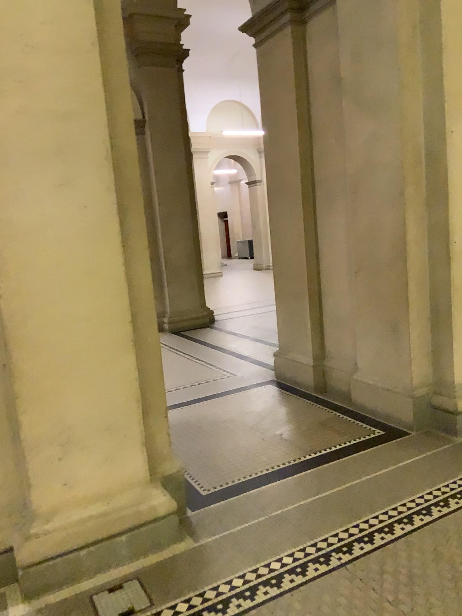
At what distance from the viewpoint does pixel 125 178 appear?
2438 mm

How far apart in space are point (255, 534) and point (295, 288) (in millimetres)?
2381

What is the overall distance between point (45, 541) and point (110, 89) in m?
2.00

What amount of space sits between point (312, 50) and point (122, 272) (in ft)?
8.91

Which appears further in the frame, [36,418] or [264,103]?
[264,103]

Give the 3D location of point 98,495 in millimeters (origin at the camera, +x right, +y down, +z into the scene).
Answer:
(-594, 879, 2309)

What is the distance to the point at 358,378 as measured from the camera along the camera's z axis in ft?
12.9

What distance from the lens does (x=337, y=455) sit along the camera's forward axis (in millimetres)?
3150

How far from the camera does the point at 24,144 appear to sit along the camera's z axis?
2059mm

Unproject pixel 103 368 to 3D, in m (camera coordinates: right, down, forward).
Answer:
(-0.57, 0.30, 2.30)

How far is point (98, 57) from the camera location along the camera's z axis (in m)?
2.23

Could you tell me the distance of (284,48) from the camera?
165 inches

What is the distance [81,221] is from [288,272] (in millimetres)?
2505

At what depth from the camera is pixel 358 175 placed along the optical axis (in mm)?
3635

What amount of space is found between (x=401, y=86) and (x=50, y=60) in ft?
7.06

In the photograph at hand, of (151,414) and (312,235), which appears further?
(312,235)

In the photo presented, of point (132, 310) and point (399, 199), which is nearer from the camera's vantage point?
point (132, 310)

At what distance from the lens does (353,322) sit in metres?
3.96

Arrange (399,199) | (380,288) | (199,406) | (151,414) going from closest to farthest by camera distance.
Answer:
(151,414) < (399,199) < (380,288) < (199,406)

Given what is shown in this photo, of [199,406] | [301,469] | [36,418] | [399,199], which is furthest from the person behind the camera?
[199,406]

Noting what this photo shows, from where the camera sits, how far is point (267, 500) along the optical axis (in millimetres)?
2699

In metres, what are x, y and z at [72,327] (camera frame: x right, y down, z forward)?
(-0.68, 0.11, 2.21)

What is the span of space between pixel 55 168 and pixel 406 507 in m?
2.27
